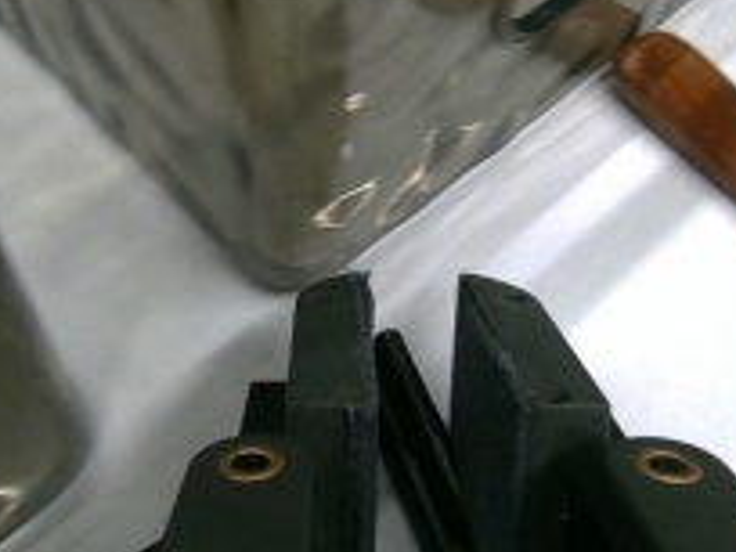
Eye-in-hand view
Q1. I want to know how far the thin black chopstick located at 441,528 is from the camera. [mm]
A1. 89

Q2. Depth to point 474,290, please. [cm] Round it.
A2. 9

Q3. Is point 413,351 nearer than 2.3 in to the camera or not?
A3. no

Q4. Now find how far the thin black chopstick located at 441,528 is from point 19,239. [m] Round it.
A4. 0.08

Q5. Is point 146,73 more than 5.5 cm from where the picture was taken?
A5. yes

